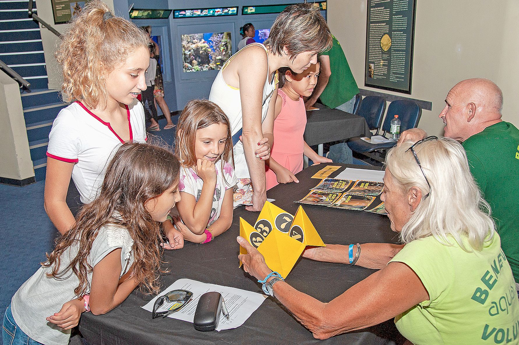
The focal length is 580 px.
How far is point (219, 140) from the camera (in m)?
1.950
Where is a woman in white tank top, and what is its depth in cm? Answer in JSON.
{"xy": [259, 88], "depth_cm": 202.2}
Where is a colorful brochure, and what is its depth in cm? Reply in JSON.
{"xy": [353, 202], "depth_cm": 209.0}
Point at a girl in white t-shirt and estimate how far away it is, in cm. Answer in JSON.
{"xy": [204, 172], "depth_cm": 188.1}
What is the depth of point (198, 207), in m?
1.854
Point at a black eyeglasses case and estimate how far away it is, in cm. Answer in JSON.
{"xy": [208, 311], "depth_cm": 141.0}
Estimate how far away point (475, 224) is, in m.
1.369
